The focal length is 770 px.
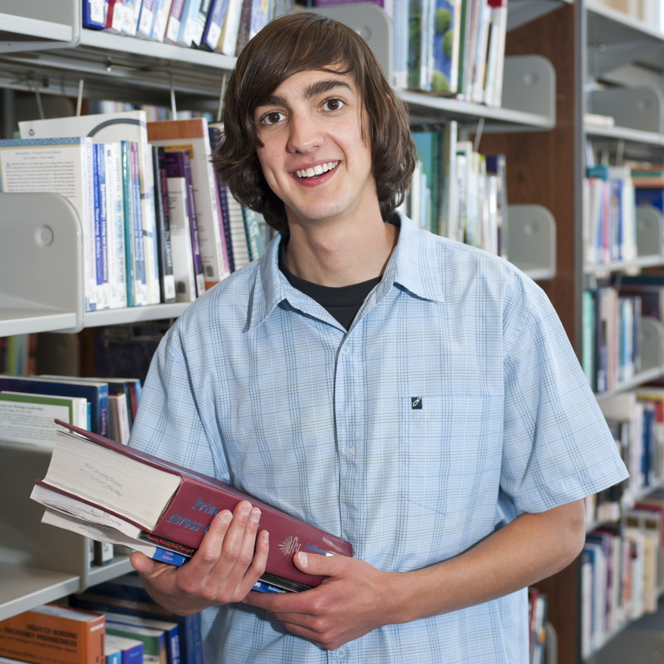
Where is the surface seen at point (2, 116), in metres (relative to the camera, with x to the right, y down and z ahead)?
(-0.76, -0.50, 1.78)

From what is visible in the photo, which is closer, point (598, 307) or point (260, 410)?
point (260, 410)

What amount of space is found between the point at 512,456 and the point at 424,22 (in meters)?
1.22

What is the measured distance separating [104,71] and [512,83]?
137 centimetres

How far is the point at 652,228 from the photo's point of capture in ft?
9.95

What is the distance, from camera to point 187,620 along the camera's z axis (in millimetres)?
1498

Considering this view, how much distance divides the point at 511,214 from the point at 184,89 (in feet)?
3.74

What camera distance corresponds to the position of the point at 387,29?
1.69 m

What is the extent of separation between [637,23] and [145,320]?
2234 mm

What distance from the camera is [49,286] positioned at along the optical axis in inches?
48.5

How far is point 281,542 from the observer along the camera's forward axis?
3.27 ft

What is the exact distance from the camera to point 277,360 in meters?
1.17

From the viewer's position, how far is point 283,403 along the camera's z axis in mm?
1157

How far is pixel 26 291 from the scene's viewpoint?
1.25 metres

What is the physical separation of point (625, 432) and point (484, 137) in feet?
3.85

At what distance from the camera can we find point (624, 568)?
289cm

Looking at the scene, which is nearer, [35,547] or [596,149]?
[35,547]

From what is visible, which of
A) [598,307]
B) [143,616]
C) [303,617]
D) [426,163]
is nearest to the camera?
[303,617]

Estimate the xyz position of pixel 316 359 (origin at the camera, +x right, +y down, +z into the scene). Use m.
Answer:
(-0.02, 0.04, 1.16)

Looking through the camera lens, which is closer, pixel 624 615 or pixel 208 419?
pixel 208 419

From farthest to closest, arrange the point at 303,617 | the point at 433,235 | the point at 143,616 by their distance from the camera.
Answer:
the point at 143,616
the point at 433,235
the point at 303,617

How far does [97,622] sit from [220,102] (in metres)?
1.06

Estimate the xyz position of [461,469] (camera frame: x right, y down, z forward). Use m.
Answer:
(0.19, 0.20, 1.11)
